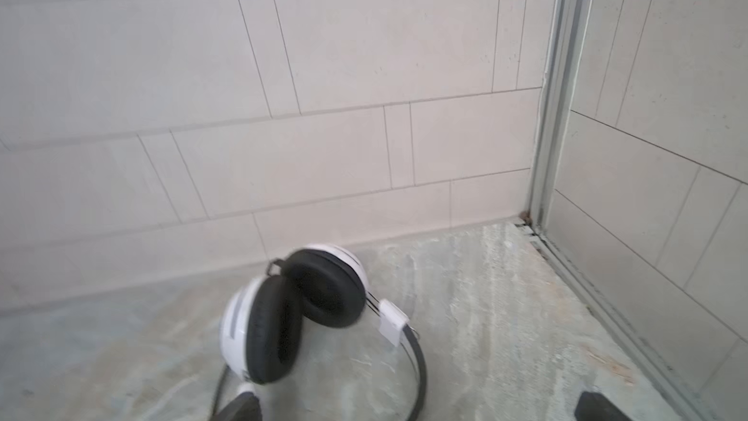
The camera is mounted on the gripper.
how much further forward from the fingertips to the white-and-black headphones located at 319,285
[centimeters] A rough figure will do. 24 cm.
left shift needed to align gripper with the white-and-black headphones located at 319,285? Yes or no? Yes.
